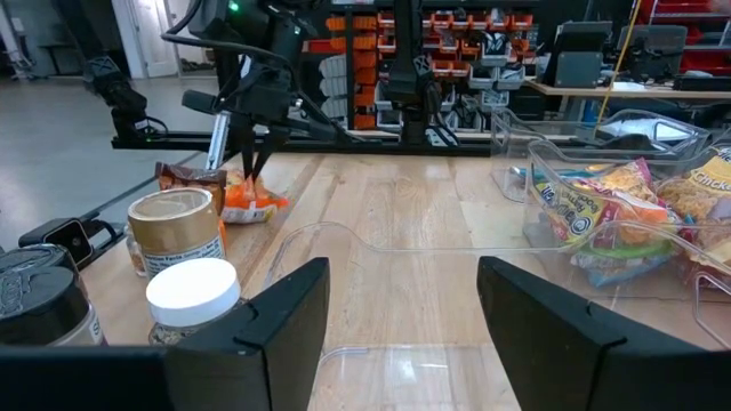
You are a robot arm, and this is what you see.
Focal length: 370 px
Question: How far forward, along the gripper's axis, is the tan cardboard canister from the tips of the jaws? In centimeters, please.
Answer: roughly 14.1 centimetres

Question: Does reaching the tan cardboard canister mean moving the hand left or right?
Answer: left

